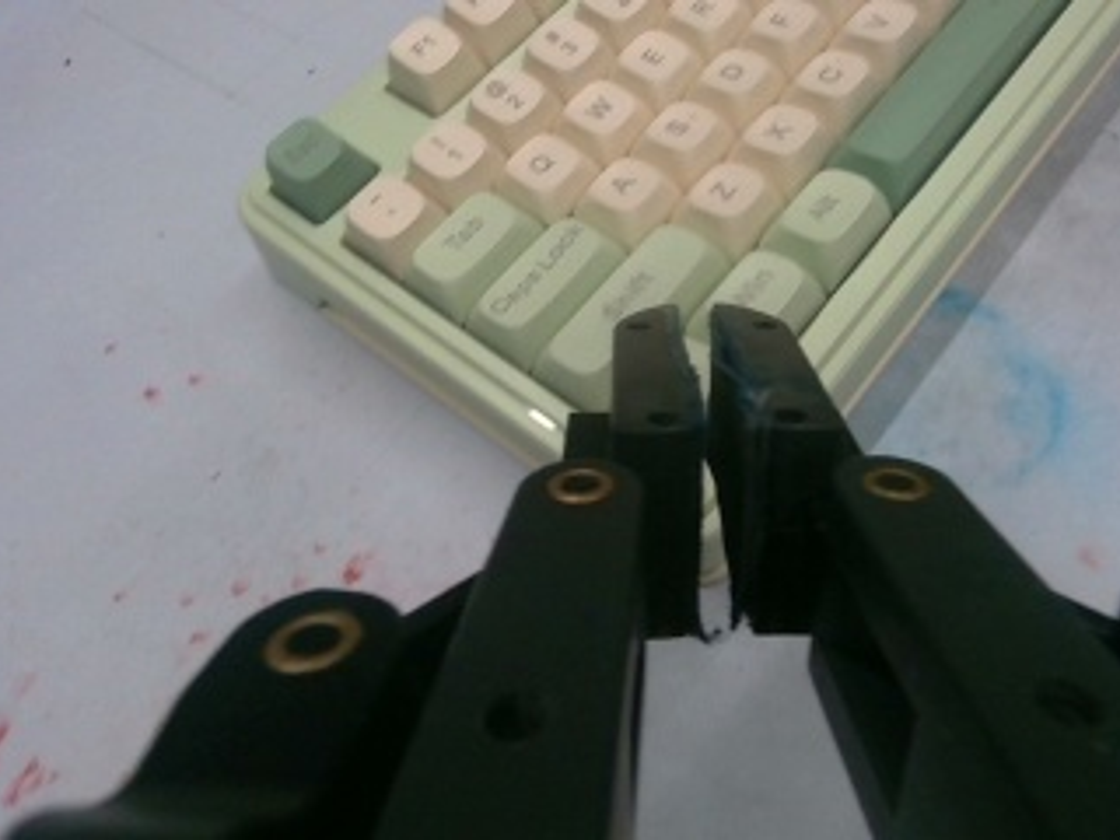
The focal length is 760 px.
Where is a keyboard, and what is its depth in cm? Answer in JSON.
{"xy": [589, 162], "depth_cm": 16.3}
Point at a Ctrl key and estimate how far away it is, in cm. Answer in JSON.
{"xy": [323, 169], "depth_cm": 16.4}
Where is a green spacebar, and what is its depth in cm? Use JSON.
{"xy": [939, 96], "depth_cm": 15.5}
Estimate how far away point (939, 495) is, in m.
0.076
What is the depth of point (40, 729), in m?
0.155
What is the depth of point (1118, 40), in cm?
17.6
